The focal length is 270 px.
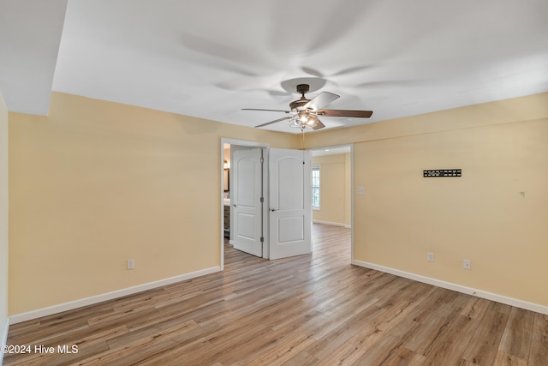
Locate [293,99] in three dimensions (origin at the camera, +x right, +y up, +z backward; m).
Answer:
(0.23, 1.00, -3.17)

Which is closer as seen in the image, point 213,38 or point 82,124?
point 213,38

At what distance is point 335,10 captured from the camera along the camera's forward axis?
1574mm

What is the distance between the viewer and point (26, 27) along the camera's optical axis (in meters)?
1.34

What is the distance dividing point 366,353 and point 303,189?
11.0 ft

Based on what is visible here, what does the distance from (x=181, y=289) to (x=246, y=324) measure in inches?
50.5

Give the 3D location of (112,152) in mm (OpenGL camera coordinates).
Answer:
(-1980, 378, -3262)

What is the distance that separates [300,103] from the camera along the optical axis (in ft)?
8.53

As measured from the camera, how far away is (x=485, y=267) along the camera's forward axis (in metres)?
3.35

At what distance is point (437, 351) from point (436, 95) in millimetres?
2616

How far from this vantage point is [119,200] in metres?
3.31

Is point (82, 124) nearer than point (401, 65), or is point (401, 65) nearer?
point (401, 65)

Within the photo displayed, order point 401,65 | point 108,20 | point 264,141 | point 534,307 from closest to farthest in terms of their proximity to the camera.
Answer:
point 108,20 → point 401,65 → point 534,307 → point 264,141

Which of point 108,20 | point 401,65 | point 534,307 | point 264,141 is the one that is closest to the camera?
point 108,20

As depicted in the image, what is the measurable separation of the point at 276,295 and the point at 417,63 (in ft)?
9.66

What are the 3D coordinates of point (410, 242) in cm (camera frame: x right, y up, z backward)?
(206, -89, -401)

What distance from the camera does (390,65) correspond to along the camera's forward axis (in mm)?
2268

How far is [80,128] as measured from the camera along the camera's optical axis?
3.06m

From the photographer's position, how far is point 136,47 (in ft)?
6.44

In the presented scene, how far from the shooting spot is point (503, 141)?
321 cm

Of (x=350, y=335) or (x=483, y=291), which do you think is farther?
(x=483, y=291)

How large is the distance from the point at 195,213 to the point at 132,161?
1.15 metres

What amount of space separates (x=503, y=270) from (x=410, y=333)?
1653mm
